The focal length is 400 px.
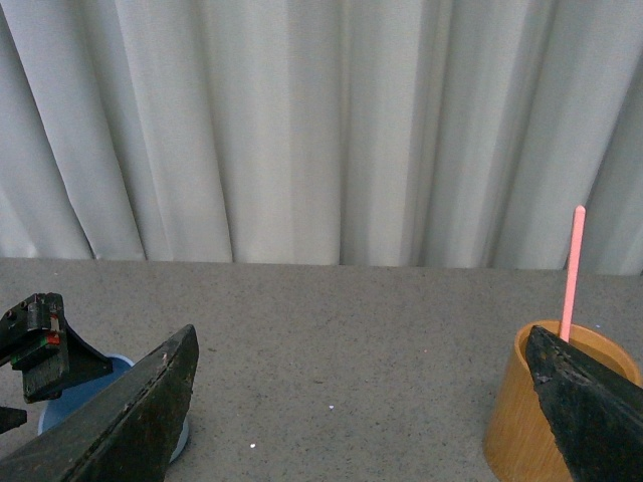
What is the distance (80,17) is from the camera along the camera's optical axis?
485 millimetres

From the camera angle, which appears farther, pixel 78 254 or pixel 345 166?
pixel 78 254

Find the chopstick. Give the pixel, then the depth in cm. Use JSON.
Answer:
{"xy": [571, 276], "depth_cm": 31.5}

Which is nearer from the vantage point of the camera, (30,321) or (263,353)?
(30,321)

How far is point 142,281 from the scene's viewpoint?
59.2 centimetres

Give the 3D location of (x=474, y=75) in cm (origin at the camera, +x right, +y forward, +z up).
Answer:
(19.6, 51.1, 21.9)

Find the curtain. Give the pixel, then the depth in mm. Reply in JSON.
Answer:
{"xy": [301, 131], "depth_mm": 521}

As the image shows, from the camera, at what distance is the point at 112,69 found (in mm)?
520

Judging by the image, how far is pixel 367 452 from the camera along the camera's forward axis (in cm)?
36.8

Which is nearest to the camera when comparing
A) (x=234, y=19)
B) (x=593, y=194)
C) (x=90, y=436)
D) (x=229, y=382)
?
(x=90, y=436)

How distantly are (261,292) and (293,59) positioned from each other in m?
0.309

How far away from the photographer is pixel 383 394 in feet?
1.387

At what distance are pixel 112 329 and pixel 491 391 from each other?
460 mm

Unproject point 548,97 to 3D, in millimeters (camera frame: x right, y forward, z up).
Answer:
(303, 531, 199)

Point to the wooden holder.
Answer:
(515, 421)

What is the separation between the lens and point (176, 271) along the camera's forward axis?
614 mm

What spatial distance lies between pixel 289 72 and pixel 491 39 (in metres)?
0.248

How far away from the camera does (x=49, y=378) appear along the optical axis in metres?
0.277

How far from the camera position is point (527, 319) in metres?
0.521

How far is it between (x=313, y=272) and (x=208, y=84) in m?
0.300
